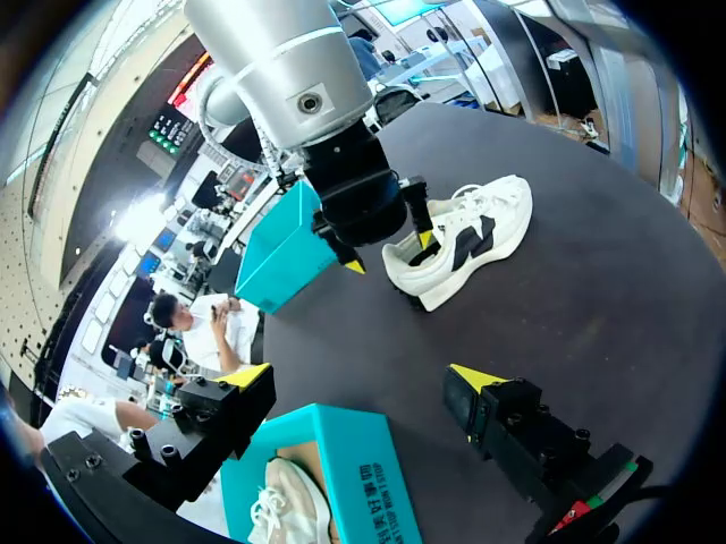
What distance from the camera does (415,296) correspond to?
37.4 cm

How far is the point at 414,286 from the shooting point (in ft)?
1.12

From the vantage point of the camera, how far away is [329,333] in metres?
0.50

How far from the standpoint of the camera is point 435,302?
36.2 centimetres

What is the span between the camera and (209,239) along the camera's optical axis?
497.9 cm

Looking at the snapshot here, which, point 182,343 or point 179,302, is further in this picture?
point 182,343

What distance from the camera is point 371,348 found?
41.2cm

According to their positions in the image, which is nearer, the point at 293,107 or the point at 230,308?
the point at 293,107

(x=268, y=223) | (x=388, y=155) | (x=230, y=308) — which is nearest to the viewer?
(x=388, y=155)

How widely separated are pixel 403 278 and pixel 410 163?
1.563 feet

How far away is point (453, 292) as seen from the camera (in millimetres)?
355

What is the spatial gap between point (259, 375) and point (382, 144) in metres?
0.98

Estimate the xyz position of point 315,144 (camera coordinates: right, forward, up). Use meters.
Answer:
(-0.036, 0.170, 0.107)

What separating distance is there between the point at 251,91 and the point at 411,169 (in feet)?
1.95

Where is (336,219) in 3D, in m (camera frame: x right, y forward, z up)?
(-0.019, 0.186, 0.046)

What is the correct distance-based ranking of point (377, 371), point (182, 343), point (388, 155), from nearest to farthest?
point (377, 371)
point (388, 155)
point (182, 343)

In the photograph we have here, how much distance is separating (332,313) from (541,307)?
41.2 cm

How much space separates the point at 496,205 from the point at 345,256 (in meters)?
0.24

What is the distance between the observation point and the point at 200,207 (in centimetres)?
523.7

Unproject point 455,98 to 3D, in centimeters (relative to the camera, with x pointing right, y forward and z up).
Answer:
(113.3, 210.3, 214.9)

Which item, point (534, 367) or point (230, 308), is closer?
point (534, 367)

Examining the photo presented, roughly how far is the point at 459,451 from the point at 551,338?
0.615ft

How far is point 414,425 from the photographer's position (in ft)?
0.95
